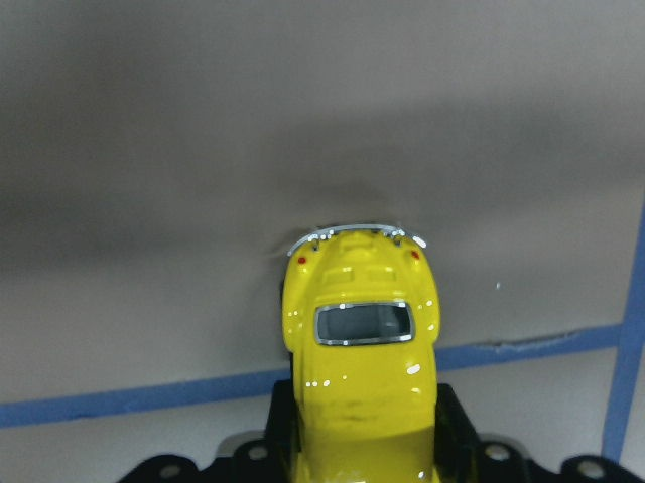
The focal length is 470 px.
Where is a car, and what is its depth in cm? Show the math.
Pixel: (361, 319)
Endpoints: (291, 353), (433, 353)
Apparent size = 433 - 291 = 142 px
Real size ≈ 4.1 cm
Distance = focal length · real size / apparent size = 470 · 4.1 / 142 = 13.6 cm
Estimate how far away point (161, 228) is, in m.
0.14
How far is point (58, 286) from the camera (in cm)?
14.7
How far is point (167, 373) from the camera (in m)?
0.16
